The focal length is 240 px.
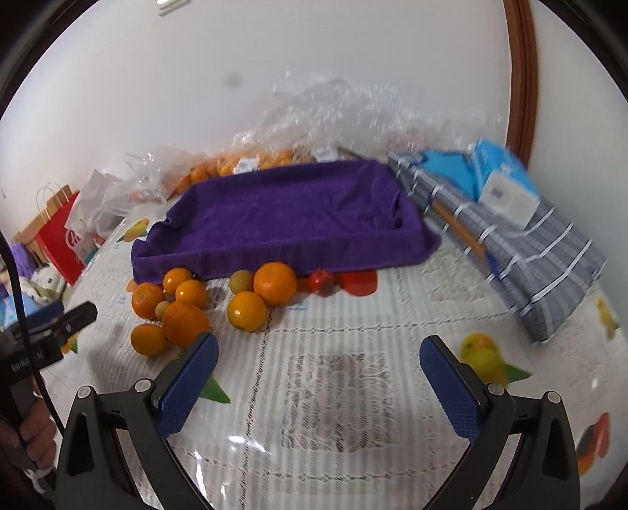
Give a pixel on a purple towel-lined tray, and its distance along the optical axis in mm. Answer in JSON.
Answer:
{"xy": [286, 214], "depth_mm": 320}

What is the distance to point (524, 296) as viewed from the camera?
158 millimetres

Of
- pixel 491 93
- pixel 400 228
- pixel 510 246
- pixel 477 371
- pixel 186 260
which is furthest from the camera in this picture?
pixel 491 93

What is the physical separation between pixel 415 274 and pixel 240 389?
191 millimetres

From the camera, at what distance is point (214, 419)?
143 mm

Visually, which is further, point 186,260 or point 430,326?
point 186,260

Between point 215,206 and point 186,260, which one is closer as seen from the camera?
point 186,260

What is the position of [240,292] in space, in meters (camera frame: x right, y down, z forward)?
(-0.068, 0.023, 0.201)

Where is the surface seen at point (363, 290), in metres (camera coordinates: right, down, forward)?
(0.042, 0.022, 0.224)

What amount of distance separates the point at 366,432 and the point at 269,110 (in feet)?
1.851

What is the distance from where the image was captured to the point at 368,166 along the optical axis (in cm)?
35.4

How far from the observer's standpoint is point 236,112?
44.5 cm

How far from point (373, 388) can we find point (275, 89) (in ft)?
1.812

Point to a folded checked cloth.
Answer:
[522, 251]

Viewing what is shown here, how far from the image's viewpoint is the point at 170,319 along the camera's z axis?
0.565ft

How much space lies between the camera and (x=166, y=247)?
281 millimetres

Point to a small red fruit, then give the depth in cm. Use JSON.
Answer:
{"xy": [321, 282], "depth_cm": 21.9}

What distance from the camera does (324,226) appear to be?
0.944ft

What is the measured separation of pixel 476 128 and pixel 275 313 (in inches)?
22.70

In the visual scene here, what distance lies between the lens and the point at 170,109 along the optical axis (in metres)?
0.420
